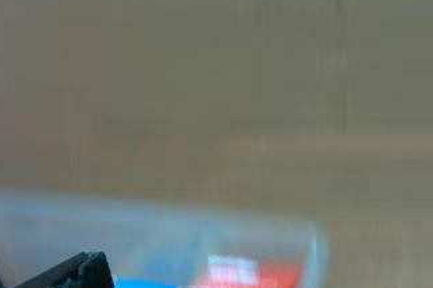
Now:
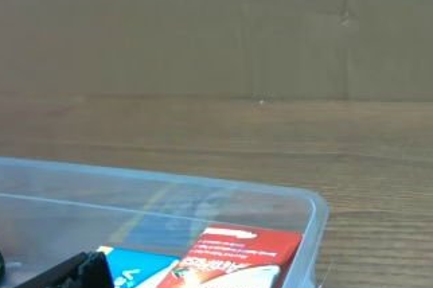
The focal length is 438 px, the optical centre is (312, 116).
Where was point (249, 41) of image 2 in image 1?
[249, 78]
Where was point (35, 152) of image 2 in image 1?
[40, 191]
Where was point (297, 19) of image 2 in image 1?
[296, 56]
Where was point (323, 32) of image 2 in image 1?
[321, 68]
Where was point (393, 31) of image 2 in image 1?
[388, 66]
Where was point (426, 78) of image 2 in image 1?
[423, 110]
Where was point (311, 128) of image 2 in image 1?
[311, 161]
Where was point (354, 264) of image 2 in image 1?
out of view
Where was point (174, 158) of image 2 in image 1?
[177, 193]
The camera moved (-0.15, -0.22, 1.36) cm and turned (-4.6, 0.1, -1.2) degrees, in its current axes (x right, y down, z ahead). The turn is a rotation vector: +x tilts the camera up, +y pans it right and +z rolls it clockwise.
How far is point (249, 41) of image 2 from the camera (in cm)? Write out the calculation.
Match in image 1: (249, 78)
Lens distortion: small
Without the rotation = (249, 78) rotated by (4.6, -0.1, 1.2) degrees = (249, 41)
Disparity in x = 249 - 249 = 0 px, too small to triangulate
Depth ~ 63.9 cm
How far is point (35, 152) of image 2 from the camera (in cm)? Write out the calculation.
Match in image 1: (40, 191)
Lens distortion: small
Without the rotation = (40, 191) rotated by (4.6, -0.1, 1.2) degrees = (41, 150)
Disparity in x = 41 - 35 = 6 px, too small to triangulate
Depth ~ 56.4 cm
